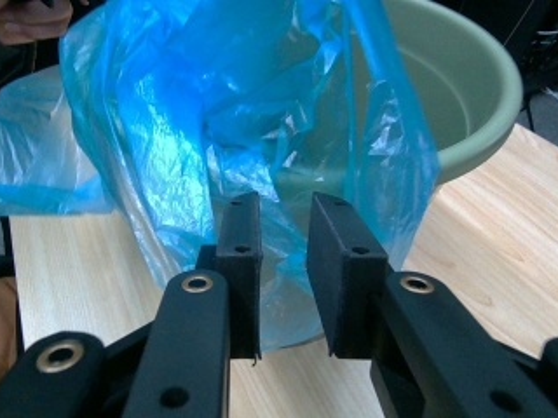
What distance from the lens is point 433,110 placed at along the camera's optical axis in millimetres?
245

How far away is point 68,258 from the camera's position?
12.93 inches

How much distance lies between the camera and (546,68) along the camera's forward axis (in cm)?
168.0

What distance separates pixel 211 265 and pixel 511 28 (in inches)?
63.27

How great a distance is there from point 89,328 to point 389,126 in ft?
0.900

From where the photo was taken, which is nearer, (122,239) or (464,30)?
(464,30)

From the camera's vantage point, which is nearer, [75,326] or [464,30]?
[464,30]

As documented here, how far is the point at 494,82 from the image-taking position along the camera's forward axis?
0.625 feet

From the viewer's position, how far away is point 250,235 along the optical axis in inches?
3.22

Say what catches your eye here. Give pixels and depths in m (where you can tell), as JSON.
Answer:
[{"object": "bag", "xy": [227, 114]}, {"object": "bucket", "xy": [478, 114], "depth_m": 0.198}]

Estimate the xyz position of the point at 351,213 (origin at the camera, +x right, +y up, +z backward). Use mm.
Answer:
(17, -1, -94)

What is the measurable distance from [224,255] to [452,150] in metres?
0.110

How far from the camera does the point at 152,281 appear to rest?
0.319 m

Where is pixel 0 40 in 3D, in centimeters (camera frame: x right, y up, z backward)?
(-24.2, 14.7, -30.8)

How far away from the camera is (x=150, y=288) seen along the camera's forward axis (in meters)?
0.314

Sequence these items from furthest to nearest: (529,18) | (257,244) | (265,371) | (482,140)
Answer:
(529,18) → (265,371) → (482,140) → (257,244)

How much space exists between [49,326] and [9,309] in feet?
0.366

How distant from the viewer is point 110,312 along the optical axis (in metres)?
0.296
